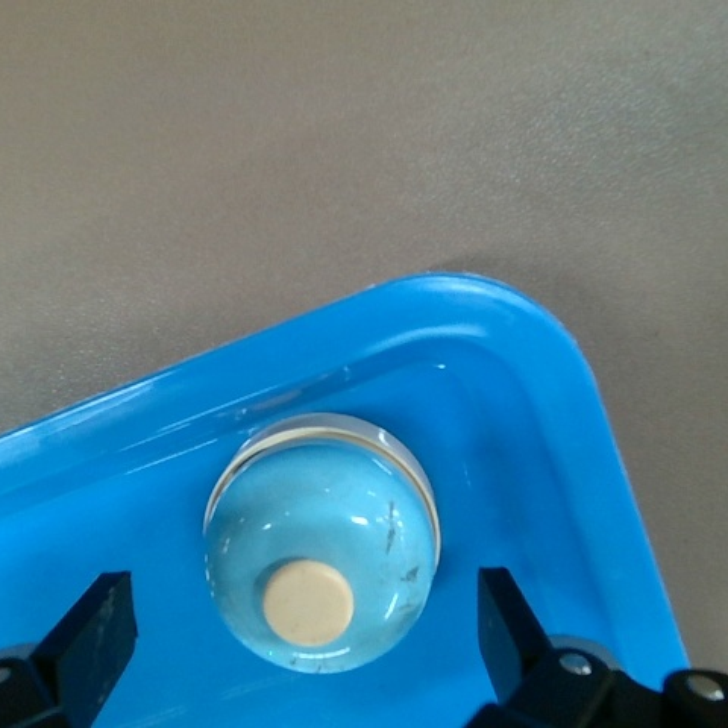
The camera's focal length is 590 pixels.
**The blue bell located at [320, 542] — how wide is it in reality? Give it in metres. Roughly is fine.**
Maybe 0.06 metres.

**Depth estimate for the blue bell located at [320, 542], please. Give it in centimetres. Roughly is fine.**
13 centimetres.

